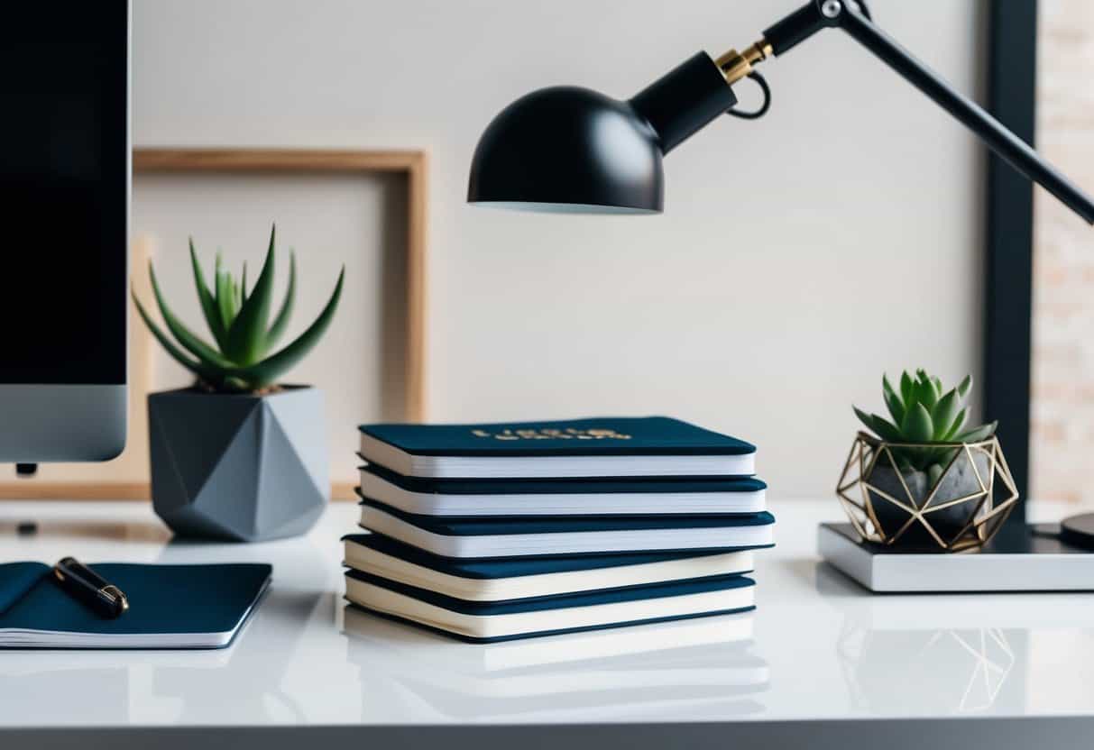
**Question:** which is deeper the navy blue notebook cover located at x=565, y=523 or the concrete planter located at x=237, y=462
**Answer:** concrete planter

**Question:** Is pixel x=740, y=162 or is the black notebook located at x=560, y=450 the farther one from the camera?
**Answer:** pixel x=740, y=162

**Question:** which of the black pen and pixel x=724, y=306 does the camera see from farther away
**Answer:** pixel x=724, y=306

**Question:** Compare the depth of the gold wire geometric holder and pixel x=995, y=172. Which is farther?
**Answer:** pixel x=995, y=172

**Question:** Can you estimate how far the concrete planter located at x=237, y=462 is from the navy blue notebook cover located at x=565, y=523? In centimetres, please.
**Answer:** 29.0

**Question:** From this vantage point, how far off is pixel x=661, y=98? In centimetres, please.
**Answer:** 94.5

